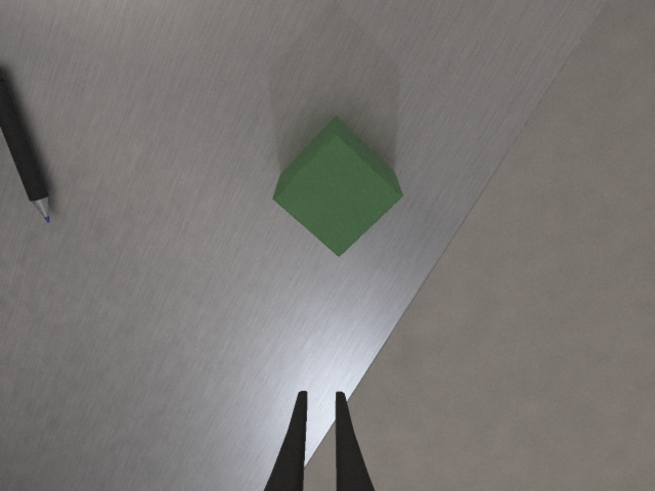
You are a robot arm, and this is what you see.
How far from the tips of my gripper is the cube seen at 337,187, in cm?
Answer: About 18.1 centimetres
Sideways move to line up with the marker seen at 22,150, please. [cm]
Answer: Left: 17.8 centimetres
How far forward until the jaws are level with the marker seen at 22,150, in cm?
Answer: About 22.2 centimetres
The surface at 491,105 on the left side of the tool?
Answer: No
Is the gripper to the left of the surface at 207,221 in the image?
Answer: No
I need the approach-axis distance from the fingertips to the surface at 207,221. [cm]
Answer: About 23.0 centimetres
